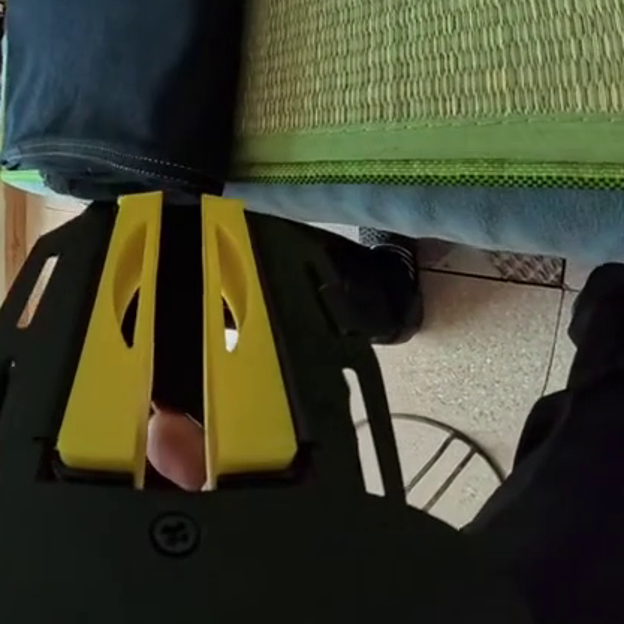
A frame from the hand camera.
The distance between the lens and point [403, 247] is 844 mm.
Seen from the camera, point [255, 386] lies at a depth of 76 mm.
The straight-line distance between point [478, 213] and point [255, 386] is 155 mm.
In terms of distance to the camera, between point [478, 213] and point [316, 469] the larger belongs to point [478, 213].
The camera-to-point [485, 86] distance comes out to 151 mm.
